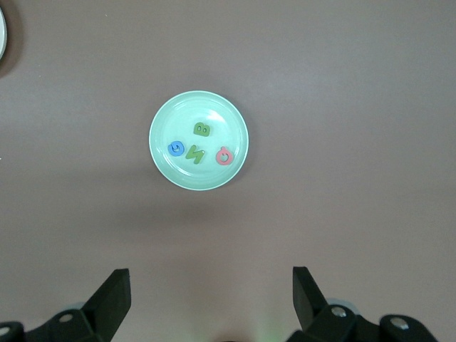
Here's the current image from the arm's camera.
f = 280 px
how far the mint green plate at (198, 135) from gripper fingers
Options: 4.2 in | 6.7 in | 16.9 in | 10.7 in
16.9 in
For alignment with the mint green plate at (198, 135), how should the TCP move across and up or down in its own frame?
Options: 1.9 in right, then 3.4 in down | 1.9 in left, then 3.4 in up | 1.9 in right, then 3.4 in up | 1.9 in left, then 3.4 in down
1.9 in left, then 3.4 in up
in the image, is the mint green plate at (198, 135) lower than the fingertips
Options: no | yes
no
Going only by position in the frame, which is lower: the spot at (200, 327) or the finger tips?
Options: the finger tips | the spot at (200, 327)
the spot at (200, 327)
